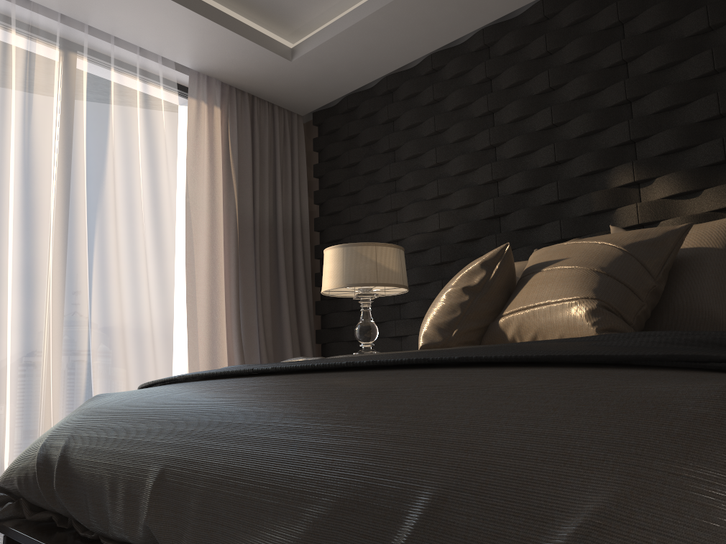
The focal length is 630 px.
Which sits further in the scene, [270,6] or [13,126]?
[270,6]

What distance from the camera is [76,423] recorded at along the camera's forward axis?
1620 mm

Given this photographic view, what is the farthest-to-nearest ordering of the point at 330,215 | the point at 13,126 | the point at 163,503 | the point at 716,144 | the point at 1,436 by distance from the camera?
the point at 330,215
the point at 13,126
the point at 1,436
the point at 716,144
the point at 163,503

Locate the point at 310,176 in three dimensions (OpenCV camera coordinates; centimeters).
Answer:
(-39, -72, 482)

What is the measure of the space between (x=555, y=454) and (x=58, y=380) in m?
3.20

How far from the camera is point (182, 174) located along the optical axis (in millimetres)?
3972

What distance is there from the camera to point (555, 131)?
124 inches

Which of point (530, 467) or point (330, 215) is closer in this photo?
point (530, 467)

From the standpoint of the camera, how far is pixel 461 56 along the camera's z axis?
363 cm

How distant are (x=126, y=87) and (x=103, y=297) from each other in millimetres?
1202

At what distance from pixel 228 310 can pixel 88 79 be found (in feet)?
4.95

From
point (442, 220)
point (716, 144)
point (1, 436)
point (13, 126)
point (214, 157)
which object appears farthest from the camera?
point (214, 157)

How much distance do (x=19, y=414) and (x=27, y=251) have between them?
0.77 meters

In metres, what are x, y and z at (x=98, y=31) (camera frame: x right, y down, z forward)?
(-1.44, -1.33, 3.65)

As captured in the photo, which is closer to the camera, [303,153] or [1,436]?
[1,436]

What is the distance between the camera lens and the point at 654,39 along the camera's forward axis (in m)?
2.78

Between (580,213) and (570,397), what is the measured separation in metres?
2.44

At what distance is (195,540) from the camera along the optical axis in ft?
3.38

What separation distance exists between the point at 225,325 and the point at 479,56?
2199mm

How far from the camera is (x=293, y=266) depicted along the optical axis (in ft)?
14.9

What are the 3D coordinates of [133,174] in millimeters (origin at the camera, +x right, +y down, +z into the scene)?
(-1275, -544, 3698)

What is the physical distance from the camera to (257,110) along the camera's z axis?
176 inches

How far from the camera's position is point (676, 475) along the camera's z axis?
0.55m
